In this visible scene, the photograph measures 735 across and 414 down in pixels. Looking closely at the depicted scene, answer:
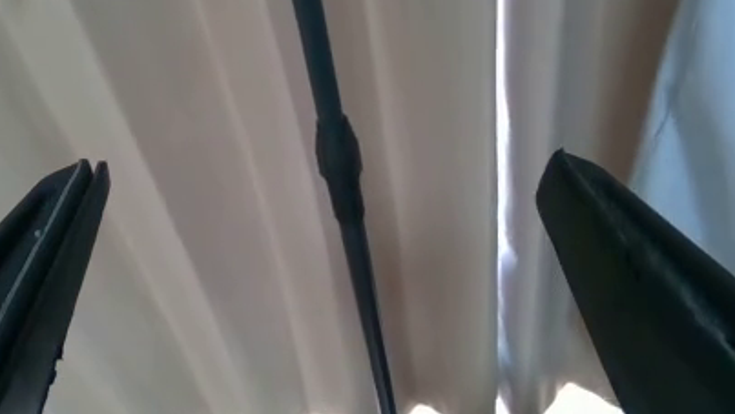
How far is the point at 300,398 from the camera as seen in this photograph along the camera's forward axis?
113.1 centimetres

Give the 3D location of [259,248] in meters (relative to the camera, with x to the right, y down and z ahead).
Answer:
(-0.157, 0.059, 0.833)

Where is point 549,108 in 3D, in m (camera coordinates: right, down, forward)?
(0.191, -0.107, 0.682)

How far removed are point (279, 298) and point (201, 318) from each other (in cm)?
12.4

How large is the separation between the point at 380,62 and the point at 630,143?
1.013ft

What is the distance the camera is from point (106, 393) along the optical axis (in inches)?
40.97

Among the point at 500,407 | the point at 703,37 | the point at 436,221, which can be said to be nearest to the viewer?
the point at 703,37

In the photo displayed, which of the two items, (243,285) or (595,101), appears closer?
(595,101)

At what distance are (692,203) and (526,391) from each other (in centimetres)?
53.2

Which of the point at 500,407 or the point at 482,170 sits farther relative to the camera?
the point at 500,407

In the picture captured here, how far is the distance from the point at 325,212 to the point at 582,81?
1.065 feet

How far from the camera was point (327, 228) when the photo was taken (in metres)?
0.782

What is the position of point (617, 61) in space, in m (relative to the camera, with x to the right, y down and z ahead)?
(0.256, -0.154, 0.672)

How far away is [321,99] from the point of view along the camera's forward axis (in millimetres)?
443

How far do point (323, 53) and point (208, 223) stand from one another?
0.401 m

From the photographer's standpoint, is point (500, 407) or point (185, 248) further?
point (500, 407)

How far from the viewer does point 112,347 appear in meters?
0.949

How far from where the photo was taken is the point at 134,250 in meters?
0.825

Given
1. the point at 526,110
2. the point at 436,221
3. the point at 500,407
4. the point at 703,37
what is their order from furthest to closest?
the point at 500,407, the point at 436,221, the point at 526,110, the point at 703,37

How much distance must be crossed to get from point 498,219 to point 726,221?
24.8 centimetres

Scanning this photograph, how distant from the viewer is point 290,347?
3.332 feet

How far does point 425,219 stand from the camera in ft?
2.736

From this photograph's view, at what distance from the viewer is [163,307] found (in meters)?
0.935
